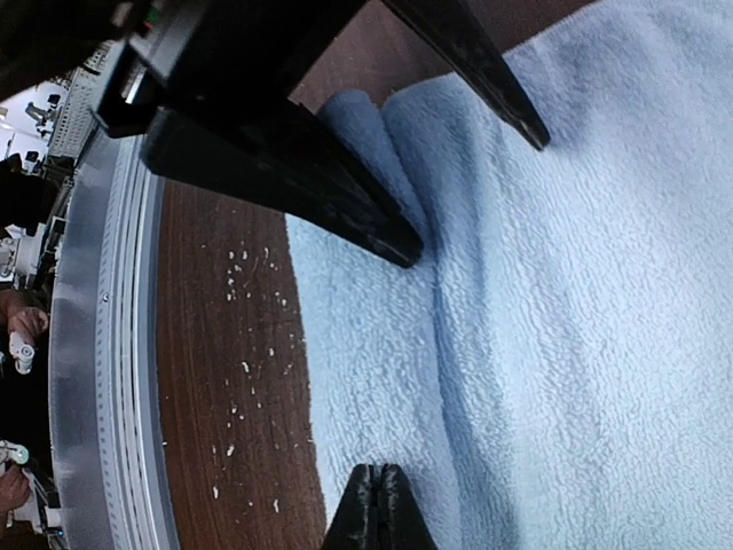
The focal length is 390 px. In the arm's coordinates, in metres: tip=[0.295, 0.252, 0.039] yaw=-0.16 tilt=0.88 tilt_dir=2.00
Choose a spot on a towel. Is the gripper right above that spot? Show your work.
Towel: at (541, 371)
Spot straight below the gripper: (410, 467)
Gap right in the picture ≈ 0.040 m
Gap up in the picture ≈ 0.028 m
Picture right, in the arm's axes = (cos(yaw), sin(yaw)) = (cos(-0.16), sin(-0.16)) = (0.987, -0.159)
Picture up, in the arm's axes = (-sin(yaw), cos(yaw)) = (0.159, 0.987)
Move = gap right × picture right + gap up × picture up = 0.040 × (0.987, -0.159) + 0.028 × (0.159, 0.987) = (0.044, 0.021) m
Goal = tip + move = (0.295, 0.252) + (0.044, 0.021) = (0.339, 0.273) m
Length of the move = √(0.044² + 0.021²) = 0.049 m
Lined up (within 0.02 m)? 0.049 ≥ 0.02, so no
